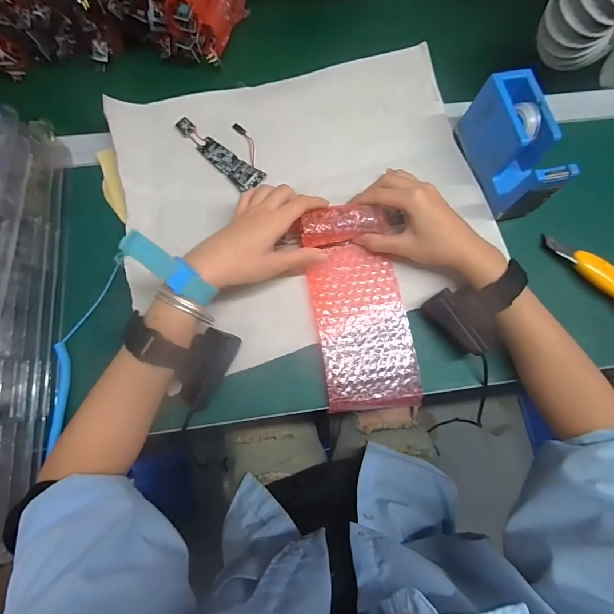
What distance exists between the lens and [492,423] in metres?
1.063

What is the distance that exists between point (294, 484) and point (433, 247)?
0.392m

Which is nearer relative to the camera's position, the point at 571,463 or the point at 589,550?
the point at 589,550

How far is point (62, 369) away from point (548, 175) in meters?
0.495

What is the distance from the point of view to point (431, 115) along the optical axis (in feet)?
1.362

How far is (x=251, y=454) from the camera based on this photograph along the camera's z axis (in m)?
0.538

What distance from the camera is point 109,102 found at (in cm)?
36.9

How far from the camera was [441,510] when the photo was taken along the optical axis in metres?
0.457

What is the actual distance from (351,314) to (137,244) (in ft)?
0.665

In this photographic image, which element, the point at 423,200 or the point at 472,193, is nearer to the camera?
the point at 423,200

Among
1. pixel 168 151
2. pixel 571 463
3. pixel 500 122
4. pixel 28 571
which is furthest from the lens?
pixel 168 151

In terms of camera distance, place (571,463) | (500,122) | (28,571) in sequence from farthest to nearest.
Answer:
1. (500,122)
2. (571,463)
3. (28,571)

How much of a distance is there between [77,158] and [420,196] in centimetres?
38.7

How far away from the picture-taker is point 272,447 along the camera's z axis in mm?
541

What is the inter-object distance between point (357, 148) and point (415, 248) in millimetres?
161

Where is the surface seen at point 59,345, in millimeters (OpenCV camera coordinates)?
(-240, 37, 333)

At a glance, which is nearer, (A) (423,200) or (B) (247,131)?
(A) (423,200)

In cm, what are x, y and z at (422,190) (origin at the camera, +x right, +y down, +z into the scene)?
(10.9, -11.0, 32.5)

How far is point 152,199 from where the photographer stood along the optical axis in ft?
1.245

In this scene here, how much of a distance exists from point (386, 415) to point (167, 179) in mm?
462

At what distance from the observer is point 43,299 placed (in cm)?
32.6

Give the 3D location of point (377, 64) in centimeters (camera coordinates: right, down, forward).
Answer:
(8.5, -29.5, 41.7)

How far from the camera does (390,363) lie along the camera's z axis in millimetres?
342
